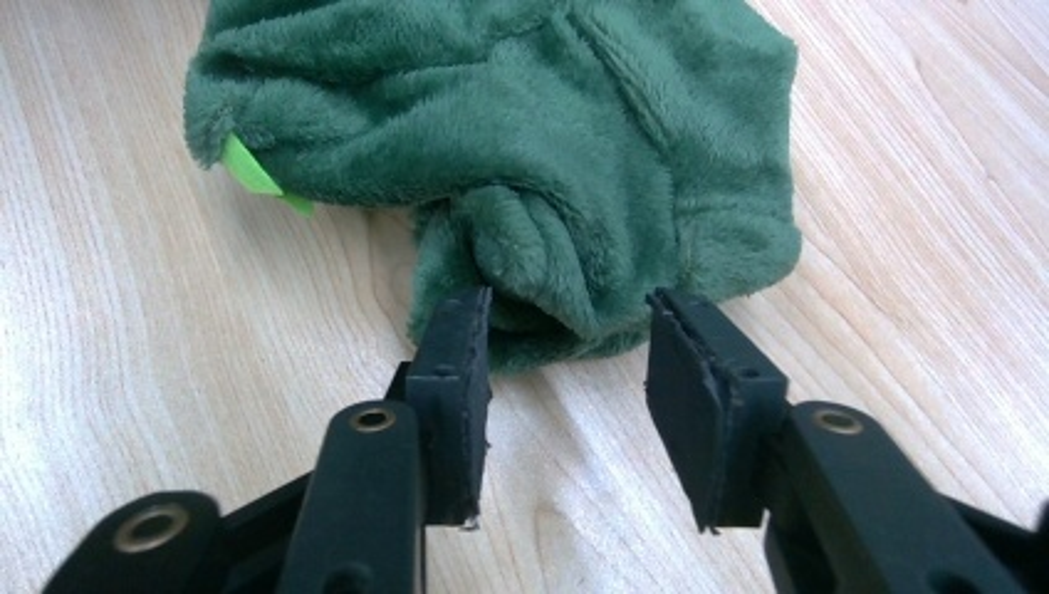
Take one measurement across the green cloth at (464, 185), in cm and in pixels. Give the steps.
Physical span ≈ 12.3 cm
Endpoints: (275, 185), (790, 185)
Span in pixels = 790 − 275 = 515 px
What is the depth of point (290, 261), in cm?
15.0
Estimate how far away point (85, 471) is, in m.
0.125
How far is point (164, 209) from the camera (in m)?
0.150
